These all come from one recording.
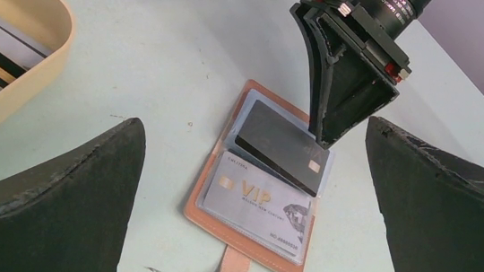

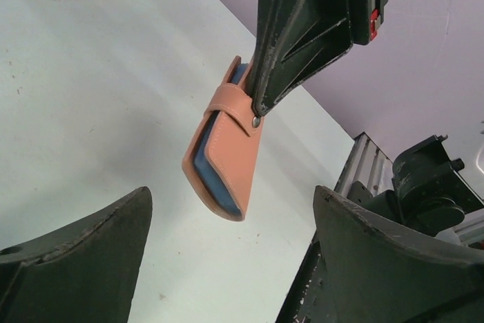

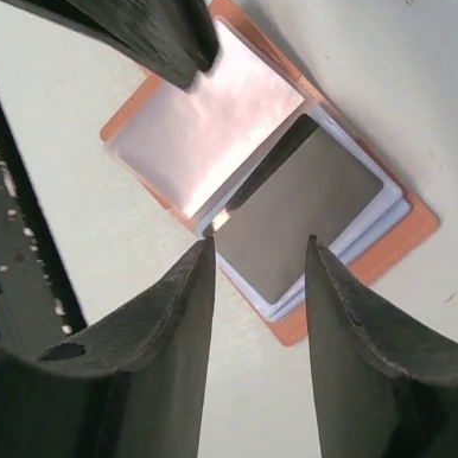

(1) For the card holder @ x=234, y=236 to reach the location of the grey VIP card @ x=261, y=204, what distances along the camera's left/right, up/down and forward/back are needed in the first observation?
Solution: Right by 2.0 centimetres, up by 1.5 centimetres, forward by 2.4 centimetres
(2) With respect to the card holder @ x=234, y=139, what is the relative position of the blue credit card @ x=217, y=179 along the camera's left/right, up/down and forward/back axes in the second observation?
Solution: Left by 1.0 centimetres, down by 2.4 centimetres, back by 0.8 centimetres
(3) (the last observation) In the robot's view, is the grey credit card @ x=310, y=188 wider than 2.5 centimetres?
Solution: Yes
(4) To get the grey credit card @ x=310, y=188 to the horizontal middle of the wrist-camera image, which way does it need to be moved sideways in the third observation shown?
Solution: Left
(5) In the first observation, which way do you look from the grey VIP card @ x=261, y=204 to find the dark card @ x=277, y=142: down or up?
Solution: Up
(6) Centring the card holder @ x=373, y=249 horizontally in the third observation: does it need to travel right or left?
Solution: Left
